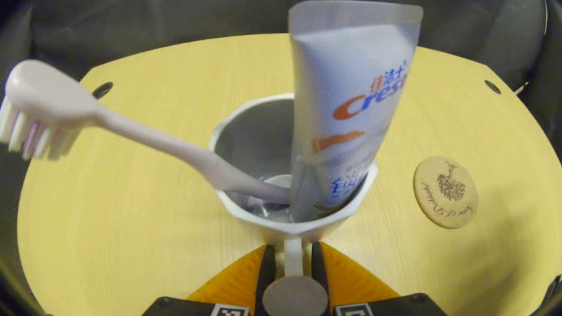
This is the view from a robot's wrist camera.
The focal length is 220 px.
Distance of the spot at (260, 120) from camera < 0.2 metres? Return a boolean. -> true
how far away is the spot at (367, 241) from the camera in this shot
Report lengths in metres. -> 0.170 metres
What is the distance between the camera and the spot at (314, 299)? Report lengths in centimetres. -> 7.3 centimetres
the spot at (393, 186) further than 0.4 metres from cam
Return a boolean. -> false
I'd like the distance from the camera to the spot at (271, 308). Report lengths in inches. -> 2.8 inches
